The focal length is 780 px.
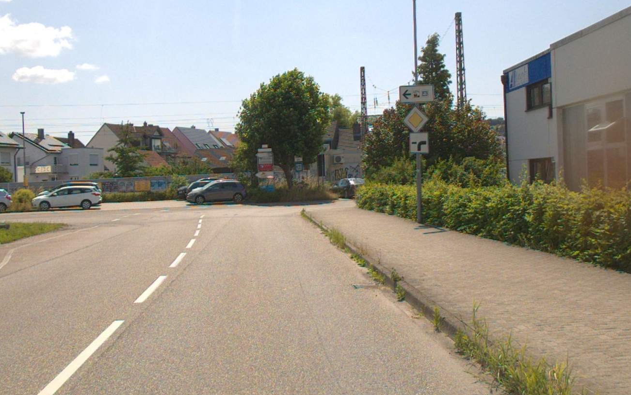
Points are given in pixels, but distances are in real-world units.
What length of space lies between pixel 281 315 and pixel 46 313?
3.11 metres

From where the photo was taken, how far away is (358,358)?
7.04 meters

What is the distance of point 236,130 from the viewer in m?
57.8

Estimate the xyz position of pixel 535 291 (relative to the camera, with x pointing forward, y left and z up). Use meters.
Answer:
(9.33, -2.57, -1.04)

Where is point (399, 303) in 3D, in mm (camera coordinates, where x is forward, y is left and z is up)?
(10015, -1062, -1277)

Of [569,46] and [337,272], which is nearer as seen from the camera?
[337,272]

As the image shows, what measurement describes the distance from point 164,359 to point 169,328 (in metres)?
1.41

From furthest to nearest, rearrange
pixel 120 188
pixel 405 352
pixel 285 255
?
pixel 120 188 > pixel 285 255 > pixel 405 352

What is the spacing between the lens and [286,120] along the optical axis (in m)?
55.0

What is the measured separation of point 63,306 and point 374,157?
94.6 ft

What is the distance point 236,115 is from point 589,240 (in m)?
47.3

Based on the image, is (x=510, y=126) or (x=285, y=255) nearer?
(x=285, y=255)

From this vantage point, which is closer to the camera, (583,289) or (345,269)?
(583,289)

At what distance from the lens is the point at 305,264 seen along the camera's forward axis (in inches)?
583

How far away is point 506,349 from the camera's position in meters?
6.25

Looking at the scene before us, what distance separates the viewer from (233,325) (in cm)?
857

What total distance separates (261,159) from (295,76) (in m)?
6.39

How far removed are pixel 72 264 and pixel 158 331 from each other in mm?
9370

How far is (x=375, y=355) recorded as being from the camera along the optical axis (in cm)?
719

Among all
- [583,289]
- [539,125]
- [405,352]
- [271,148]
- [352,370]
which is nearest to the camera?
[352,370]

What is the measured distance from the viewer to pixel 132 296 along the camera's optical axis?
1092cm

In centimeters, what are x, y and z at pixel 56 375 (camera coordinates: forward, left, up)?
(634, 212, -139)

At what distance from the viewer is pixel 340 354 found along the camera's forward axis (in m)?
7.24
